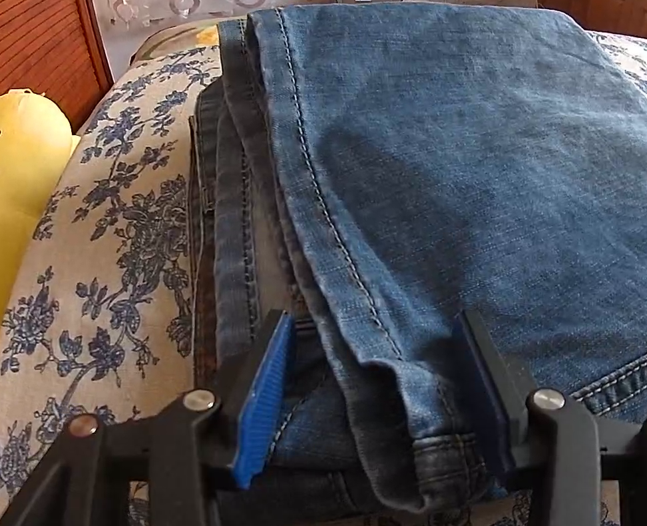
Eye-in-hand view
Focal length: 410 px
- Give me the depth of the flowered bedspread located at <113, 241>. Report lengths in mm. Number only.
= 188
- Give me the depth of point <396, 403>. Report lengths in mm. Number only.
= 99
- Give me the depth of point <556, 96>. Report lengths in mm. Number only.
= 183
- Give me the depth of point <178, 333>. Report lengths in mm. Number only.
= 153
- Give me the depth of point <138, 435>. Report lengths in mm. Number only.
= 71
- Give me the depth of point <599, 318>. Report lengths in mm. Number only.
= 111
